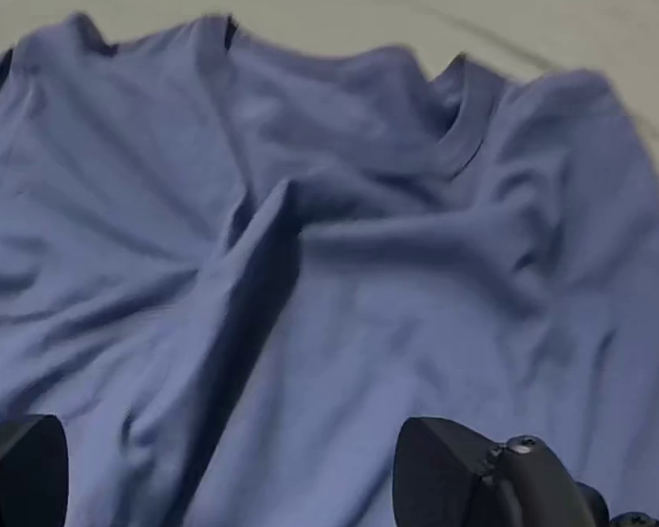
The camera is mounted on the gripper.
Distance of the point at (363, 359) from the lens?
(1) 82 millimeters
(2) 161 millimeters

(2)

Distance of the point at (205, 518) from the lens?
(1) 124 millimeters
(2) 57 millimeters

(1)

Distance of the point at (85, 105) from the lens?
(1) 194 millimeters
(2) 396 millimeters

(1)

Distance of the point at (271, 326) from the lens?
(1) 37 millimeters
(2) 77 millimeters
(3) 160 millimeters

(3)

